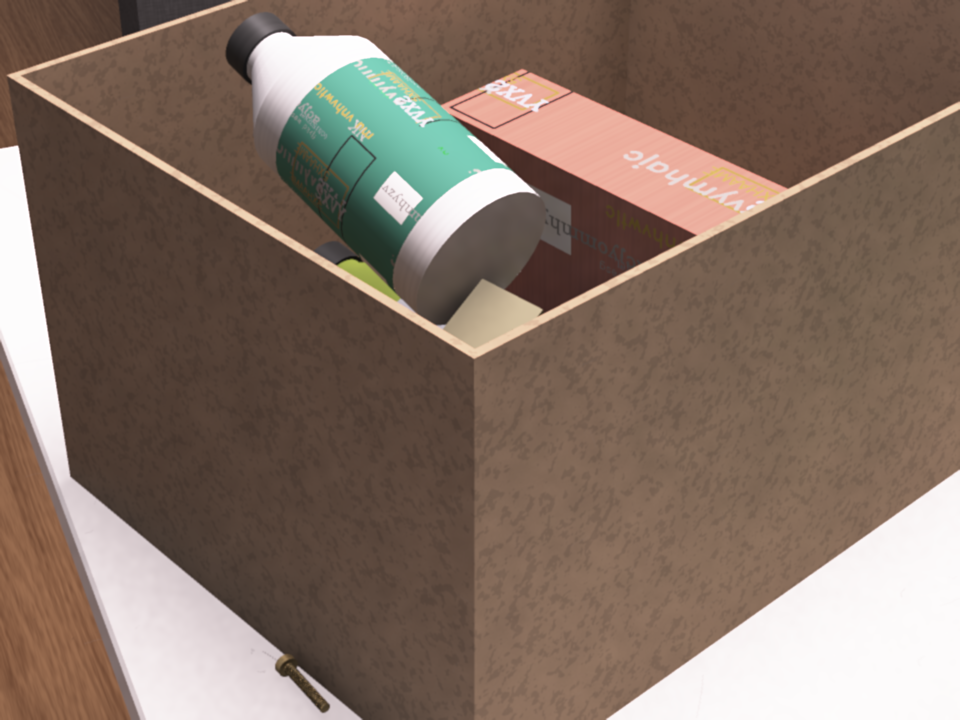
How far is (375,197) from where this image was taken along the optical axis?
2.367 feet

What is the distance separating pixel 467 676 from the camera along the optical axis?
68.9cm

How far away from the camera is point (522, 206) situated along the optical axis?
0.728m

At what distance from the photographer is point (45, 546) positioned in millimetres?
2243

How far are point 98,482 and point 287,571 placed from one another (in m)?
0.159

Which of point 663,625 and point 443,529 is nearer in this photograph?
point 443,529

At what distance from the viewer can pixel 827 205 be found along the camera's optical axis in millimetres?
719

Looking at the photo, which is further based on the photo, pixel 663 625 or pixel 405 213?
pixel 663 625

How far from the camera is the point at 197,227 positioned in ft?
2.333

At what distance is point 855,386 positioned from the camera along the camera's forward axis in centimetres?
79.9

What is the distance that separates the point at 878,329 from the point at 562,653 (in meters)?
0.205

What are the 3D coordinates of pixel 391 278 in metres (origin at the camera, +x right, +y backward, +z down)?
(-0.036, -0.728, -0.033)

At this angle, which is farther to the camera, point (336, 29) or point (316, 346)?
point (336, 29)

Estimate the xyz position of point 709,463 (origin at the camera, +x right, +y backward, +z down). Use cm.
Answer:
(9.4, -74.0, 4.2)

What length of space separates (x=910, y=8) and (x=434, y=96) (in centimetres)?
25.1

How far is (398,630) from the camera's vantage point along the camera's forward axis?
0.715 meters

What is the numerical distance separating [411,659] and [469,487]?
0.111 metres
